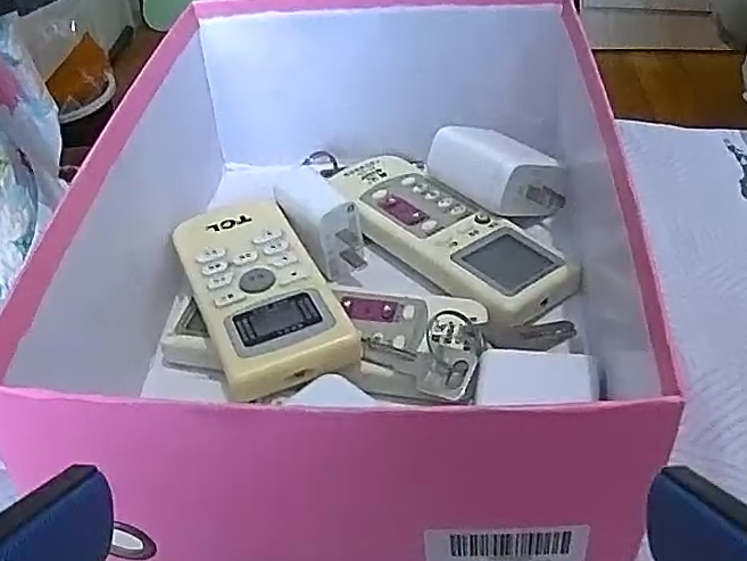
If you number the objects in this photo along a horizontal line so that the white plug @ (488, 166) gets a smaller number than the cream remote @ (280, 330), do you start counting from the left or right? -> Right.
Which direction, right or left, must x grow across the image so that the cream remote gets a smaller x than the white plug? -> Right.
